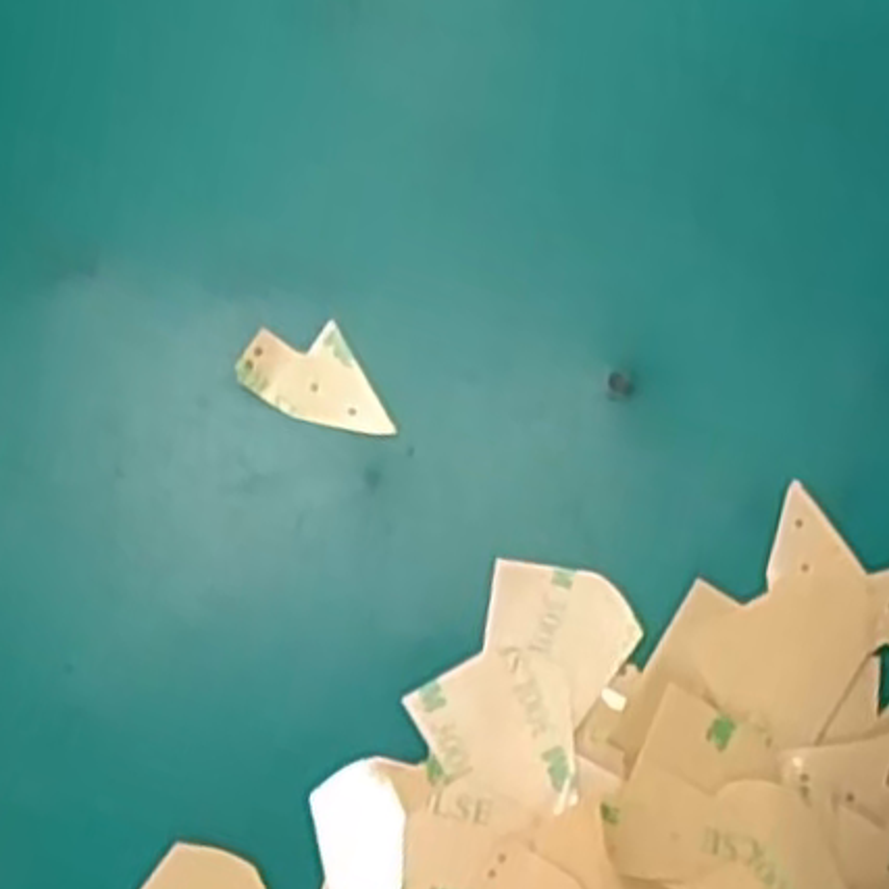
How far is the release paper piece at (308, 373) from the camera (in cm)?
22.1
